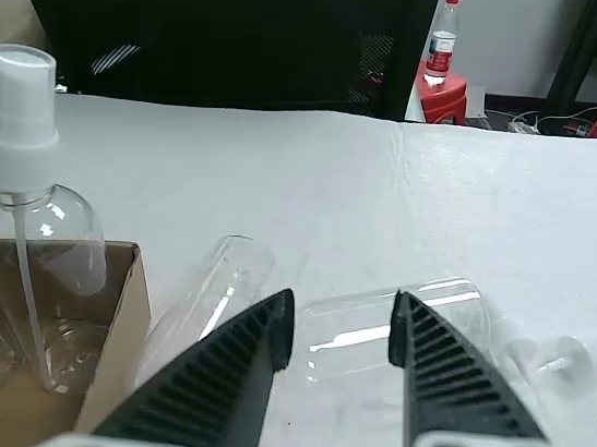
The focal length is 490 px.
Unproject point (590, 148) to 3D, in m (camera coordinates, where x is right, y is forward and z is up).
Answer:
(0.280, 0.461, 0.072)

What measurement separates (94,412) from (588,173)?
0.425 meters

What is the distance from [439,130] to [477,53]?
4.182ft

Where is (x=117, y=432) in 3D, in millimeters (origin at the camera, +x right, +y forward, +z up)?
(-29, 82, -34)

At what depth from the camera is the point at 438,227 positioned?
35.4 centimetres

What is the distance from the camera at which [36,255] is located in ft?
0.606

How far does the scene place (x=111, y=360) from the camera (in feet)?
0.662

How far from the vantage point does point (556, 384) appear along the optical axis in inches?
10.16

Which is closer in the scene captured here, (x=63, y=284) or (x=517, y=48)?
(x=63, y=284)

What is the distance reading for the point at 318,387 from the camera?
24.9 centimetres

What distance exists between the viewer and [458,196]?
385mm

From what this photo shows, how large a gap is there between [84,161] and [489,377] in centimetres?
36.1

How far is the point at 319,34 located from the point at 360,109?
0.321 ft

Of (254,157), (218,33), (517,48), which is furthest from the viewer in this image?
(517,48)

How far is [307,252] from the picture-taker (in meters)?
0.324

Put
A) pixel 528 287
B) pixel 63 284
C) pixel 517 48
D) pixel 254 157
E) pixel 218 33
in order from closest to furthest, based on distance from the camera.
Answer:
pixel 63 284 < pixel 528 287 < pixel 254 157 < pixel 218 33 < pixel 517 48

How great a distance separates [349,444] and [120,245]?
0.141 meters

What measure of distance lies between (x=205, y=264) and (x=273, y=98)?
327 millimetres

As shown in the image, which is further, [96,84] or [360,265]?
[96,84]

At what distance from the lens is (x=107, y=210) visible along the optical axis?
1.127 ft

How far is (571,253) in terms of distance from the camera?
0.342 m

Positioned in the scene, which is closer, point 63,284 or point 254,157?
point 63,284

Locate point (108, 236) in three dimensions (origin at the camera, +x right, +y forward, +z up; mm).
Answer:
(-122, 323, -8)
